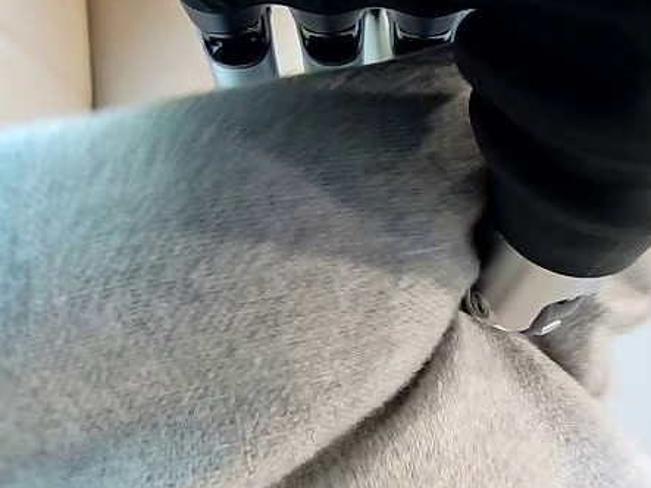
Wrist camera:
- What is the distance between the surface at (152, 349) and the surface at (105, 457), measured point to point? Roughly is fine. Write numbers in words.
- Nineteen millimetres.
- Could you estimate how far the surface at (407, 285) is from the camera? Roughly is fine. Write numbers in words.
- Seventy-one millimetres.
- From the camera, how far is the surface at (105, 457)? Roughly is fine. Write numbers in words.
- Eighty-two millimetres.
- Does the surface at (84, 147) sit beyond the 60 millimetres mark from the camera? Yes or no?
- Yes.
